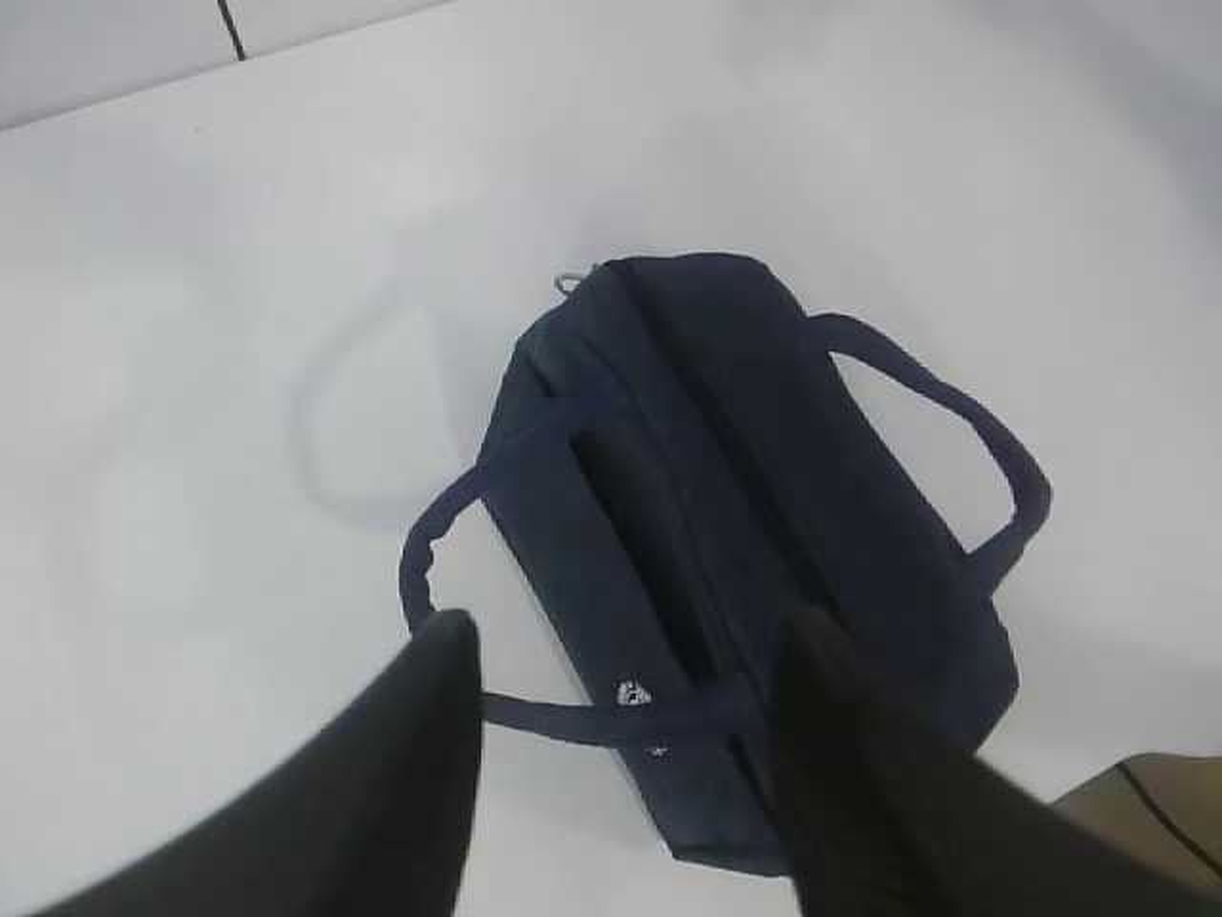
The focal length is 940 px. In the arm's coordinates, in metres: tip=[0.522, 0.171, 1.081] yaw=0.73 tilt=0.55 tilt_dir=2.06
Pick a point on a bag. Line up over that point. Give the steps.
Bag: at (745, 518)
Spot straight below the gripper: (517, 616)
Gap right in the picture ≈ 0.057 m
Gap up in the picture ≈ 0.035 m
Picture right, in the arm's axes = (cos(yaw), sin(yaw)) = (cos(0.73), sin(0.73)) = (0.745, 0.667)
Picture up, in the arm's axes = (-sin(yaw), cos(yaw)) = (-0.667, 0.745)
Move = gap right × picture right + gap up × picture up = 0.057 × (0.745, 0.667) + 0.035 × (-0.667, 0.745) = (0.019, 0.064) m
New position = tip + move = (0.522, 0.171) + (0.019, 0.064) = (0.541, 0.235) m
Length of the move = √(0.019² + 0.064²) = 0.067 m
Lined up to begin with (within 0.02 m)? 0.067 ≥ 0.02, so no
